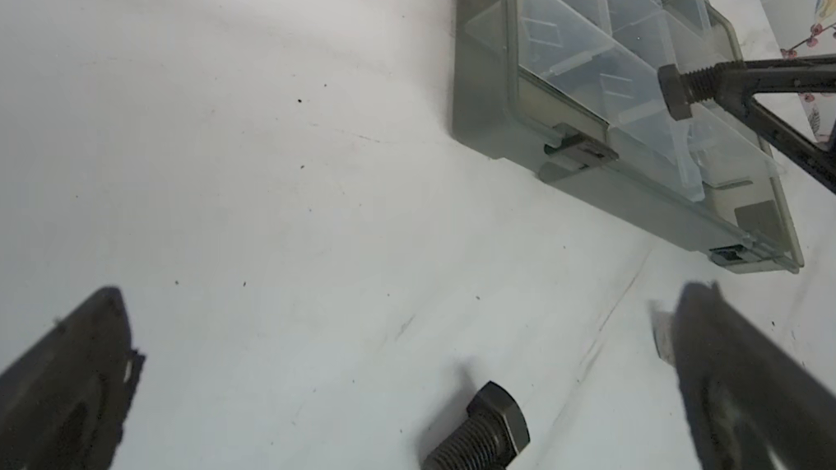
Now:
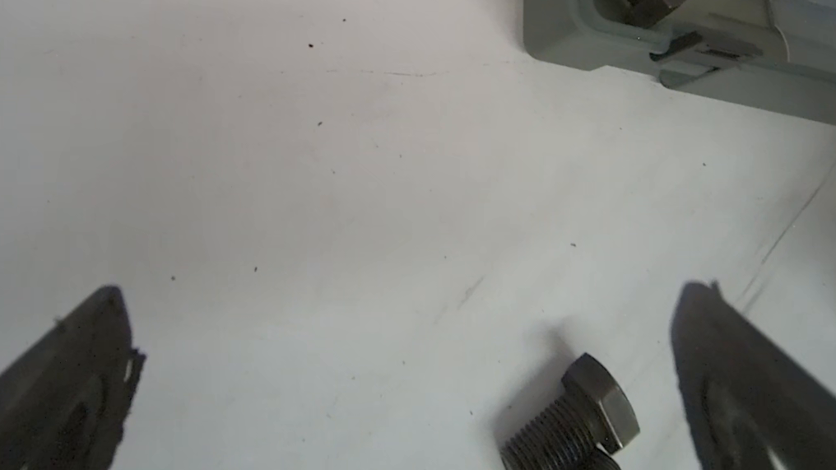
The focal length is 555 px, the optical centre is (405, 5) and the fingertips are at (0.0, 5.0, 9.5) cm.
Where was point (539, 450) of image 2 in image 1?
[458, 457]
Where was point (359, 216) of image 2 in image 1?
[327, 250]
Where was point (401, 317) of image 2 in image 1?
[353, 341]
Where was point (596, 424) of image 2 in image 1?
[500, 435]
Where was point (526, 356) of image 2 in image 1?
[443, 385]
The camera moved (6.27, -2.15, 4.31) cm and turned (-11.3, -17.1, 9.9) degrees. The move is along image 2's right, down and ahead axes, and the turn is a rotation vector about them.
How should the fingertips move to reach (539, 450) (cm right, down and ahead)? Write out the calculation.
Same point in image 1: (458, 457)
Lens distortion: small
Without the rotation = (458, 457) rotated by (11.3, 17.1, -9.9) degrees = (684, 301)
Parallax in y = 301 - 450 = -149 px
Pixels from centre = 301 - 5 = 296 px
Depth = (focal length * move down - pixels from centre * move ahead) / parallax = (555 * (-2.15) - 296 * 4.31) / (-149) = (-1193.25 - 1275.76) / (-149) = -2469.01 / (-149) = 16.6 cm
Right of the camera ≈ 4.0 cm
Down from the camera ≈ 12.5 cm
From the fingertips = (right, down, depth) - fingertips = (4.0, 12.5, 16.6) - (0.0, 5.0, 9.5) = (4.0, 7.5, 7.1) cm
Is that point where the fingertips would close? no
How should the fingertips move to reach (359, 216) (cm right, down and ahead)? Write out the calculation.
Same point in image 1: (327, 250)
Lens distortion: small
Without the rotation = (327, 250) rotated by (11.3, 17.1, -9.9) degrees = (525, 125)
Parallax in x = 525 - 359 = 166 px
Pixels from centre = 525 - 405 = 120 px
Depth = (focal length * move right - pixels from centre * move ahead) / parallax = (555 * 6.27 - 120 * 4.31) / 166 = (3479.85 - 517.2) / 166 = 2962.65 / 166 = 17.8 cm
Right of the camera ≈ -1.5 cm
Down from the camera ≈ 6.3 cm
From the fingertips = (right, down, depth) - fingertips = (-1.5, 6.3, 17.8) - (0.0, 5.0, 9.5) = (-1.5, 1.3, 8.3) cm
Is that point where the fingertips would close? no
